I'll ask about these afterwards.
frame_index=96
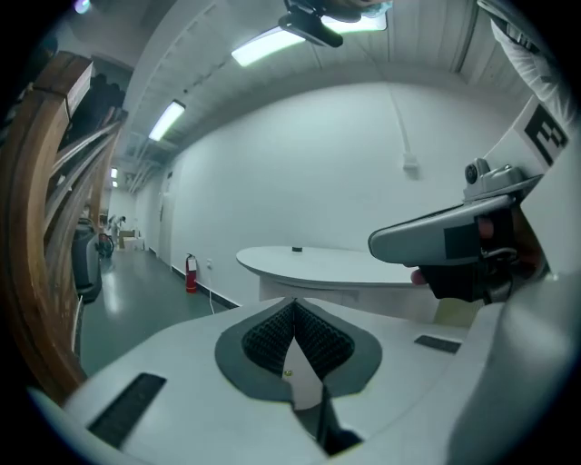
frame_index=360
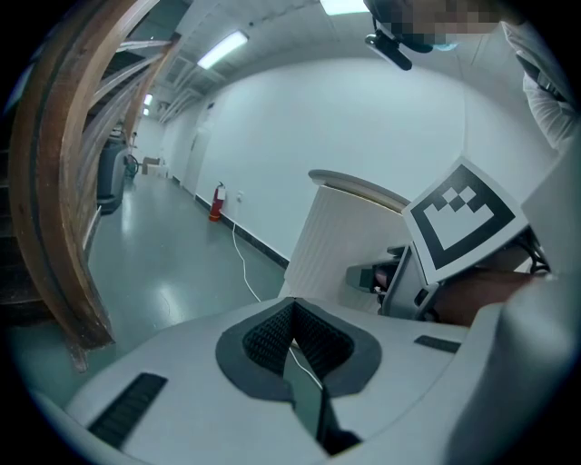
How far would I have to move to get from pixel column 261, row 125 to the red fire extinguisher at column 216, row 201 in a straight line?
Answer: Around 0.98 metres
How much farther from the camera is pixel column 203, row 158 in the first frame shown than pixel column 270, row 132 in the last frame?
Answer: 0.36 metres
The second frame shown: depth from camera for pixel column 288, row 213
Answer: Around 1.14 metres
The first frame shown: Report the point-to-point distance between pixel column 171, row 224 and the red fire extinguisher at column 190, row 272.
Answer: Around 1.17 metres
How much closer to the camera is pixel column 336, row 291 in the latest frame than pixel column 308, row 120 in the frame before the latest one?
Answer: 0.75 metres
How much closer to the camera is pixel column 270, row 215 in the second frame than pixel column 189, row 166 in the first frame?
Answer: 0.49 metres
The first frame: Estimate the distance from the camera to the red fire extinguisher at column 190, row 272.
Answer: Around 1.33 metres
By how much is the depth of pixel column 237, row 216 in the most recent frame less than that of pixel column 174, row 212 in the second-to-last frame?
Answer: 0.36 metres
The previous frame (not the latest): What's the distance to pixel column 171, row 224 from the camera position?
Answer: Around 1.86 metres
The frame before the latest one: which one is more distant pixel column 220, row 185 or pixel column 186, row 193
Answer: Pixel column 186, row 193
